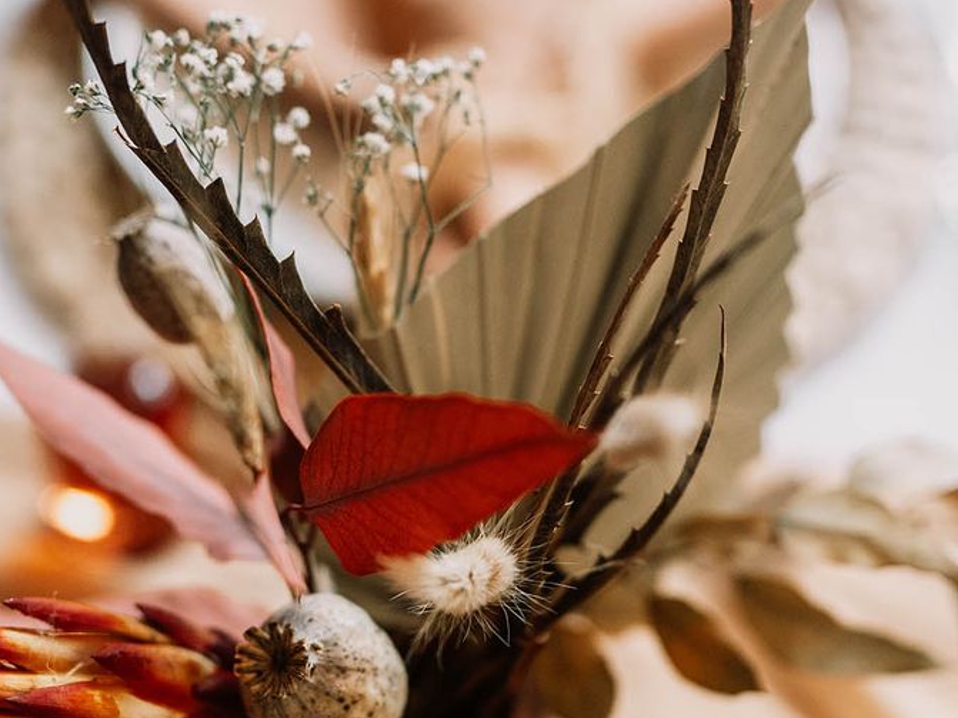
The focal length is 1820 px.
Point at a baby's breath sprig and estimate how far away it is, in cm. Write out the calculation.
Location: (406, 173)
Edges: (371, 321), (431, 59)
Apparent size = sqrt((431 - 371)**2 + (321 - 59)**2) = 269 px
True size ~ 7.0 cm
Distance from the camera = focal length * true size / apparent size = 1820 * 7.0 / 269 = 47.4 cm
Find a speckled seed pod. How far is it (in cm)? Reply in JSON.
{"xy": [321, 678], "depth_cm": 42.2}
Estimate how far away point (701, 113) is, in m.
0.463
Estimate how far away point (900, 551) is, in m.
0.543
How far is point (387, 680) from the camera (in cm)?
43.4
